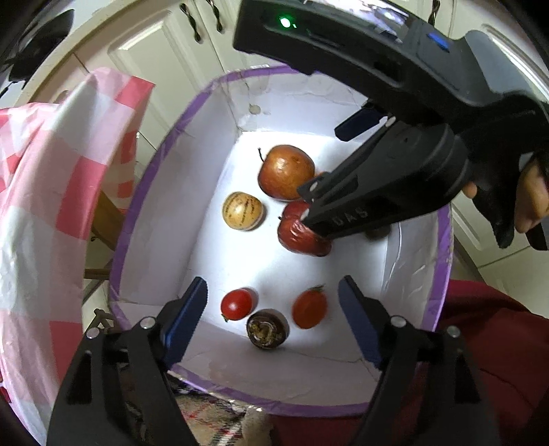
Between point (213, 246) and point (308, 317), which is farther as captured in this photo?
point (213, 246)

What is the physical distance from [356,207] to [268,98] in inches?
9.52

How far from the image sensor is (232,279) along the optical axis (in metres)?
0.24

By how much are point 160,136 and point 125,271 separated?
19.43 inches

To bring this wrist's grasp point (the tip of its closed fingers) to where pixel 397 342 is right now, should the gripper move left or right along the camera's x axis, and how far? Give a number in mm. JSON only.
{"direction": "right", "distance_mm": 46}

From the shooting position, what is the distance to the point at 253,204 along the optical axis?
228mm

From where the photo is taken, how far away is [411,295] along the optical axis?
129mm

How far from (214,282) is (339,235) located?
0.18 metres

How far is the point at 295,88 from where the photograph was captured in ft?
0.75

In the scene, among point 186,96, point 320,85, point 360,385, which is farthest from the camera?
point 186,96

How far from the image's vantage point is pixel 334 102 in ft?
0.76

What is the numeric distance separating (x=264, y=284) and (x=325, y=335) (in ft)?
0.29

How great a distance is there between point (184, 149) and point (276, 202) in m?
0.13

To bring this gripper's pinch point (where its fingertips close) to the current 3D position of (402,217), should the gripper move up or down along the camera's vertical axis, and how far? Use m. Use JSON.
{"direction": "up", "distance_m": 0.038}

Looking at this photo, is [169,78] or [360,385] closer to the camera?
[360,385]

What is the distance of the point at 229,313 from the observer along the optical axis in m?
0.20

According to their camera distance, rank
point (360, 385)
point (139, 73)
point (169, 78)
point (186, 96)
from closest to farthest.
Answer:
point (360, 385), point (139, 73), point (169, 78), point (186, 96)

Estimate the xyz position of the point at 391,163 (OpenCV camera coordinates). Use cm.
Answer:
(4.1, -2.2, 6.3)

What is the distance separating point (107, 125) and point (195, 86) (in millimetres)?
461

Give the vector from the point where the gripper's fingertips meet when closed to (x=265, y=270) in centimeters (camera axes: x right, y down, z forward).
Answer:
(-0.9, 1.6, 10.3)

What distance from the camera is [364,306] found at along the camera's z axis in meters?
0.09

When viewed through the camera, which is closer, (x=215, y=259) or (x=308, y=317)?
(x=308, y=317)

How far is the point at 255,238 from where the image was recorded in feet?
0.82

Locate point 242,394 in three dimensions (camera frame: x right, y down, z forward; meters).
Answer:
(-0.020, 0.108, 0.102)

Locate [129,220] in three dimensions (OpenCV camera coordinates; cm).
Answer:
(-13.4, -0.5, 16.4)

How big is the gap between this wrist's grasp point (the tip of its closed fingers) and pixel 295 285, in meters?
0.10

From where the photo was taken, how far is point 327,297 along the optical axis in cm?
21.1
